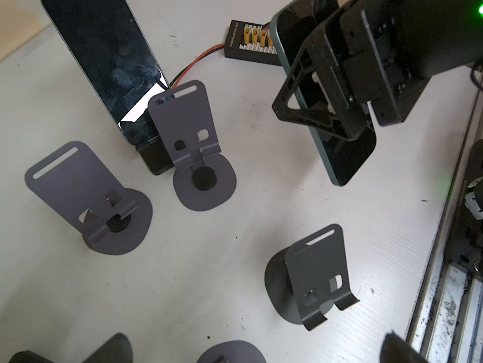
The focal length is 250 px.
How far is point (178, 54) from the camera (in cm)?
42.8
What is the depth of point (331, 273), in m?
0.231
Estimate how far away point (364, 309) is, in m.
0.288
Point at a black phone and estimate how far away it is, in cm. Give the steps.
Pixel: (86, 7)
Edges: (93, 87), (151, 51)
Span in pixels = sqrt((151 - 93)**2 + (87 - 51)**2) = 68 px
Real span ~ 7.0 cm
Depth = focal length * real span / span in pixels = 250 * 7.0 / 68 = 25.7 cm
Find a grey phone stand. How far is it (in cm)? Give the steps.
Pixel: (109, 211)
Edges: (49, 154), (139, 243)
Span in pixels = sqrt((139 - 49)**2 + (243 - 154)**2) = 127 px
Real span ~ 12.8 cm
Depth = focal length * real span / span in pixels = 250 * 12.8 / 127 = 25.2 cm
